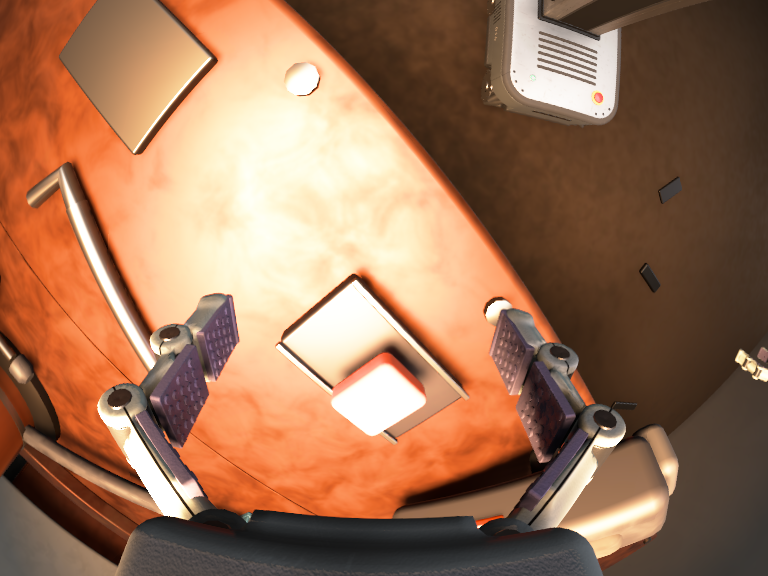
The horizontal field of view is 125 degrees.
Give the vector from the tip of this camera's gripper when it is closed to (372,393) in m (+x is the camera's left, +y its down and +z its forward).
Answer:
(0.003, 0.075, 0.152)

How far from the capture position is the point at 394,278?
333 millimetres

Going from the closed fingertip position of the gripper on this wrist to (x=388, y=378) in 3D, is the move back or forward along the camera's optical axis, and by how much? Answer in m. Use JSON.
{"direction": "forward", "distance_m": 0.147}

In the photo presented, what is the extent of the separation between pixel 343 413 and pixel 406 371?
0.068 meters

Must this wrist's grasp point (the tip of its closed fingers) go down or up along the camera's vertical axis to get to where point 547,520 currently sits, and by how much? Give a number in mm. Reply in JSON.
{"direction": "down", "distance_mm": 37}

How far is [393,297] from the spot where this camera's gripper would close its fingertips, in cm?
20.2

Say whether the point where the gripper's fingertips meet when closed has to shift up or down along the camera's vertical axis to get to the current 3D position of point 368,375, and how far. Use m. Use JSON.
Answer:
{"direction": "down", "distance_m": 0.059}

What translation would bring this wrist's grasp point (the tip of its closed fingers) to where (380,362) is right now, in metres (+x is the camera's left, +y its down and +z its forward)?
(-0.004, 0.048, 0.152)

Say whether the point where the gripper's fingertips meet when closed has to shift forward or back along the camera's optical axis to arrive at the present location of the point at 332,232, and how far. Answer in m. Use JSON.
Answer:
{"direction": "forward", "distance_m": 0.174}

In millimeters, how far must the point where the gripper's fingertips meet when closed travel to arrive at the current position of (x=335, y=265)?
194

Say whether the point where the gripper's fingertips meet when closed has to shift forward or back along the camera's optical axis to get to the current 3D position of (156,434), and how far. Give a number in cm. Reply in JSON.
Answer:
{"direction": "back", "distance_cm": 7.2}

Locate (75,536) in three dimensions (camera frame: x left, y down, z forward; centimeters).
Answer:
(94.5, 76.1, 58.5)

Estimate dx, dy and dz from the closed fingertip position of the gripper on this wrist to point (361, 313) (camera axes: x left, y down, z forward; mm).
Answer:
(13, 8, 180)

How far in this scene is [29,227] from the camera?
0.285 metres

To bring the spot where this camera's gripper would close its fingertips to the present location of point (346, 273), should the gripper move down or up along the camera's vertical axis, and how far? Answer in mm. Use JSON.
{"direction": "up", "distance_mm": 28}

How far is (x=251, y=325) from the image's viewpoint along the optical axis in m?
0.346

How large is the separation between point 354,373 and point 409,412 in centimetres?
6.1

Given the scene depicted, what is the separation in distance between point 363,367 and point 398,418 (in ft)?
0.188

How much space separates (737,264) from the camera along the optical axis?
4.400 feet

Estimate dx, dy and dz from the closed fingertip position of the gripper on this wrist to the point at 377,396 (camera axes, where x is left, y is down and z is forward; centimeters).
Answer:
(-0.2, 7.8, 15.3)
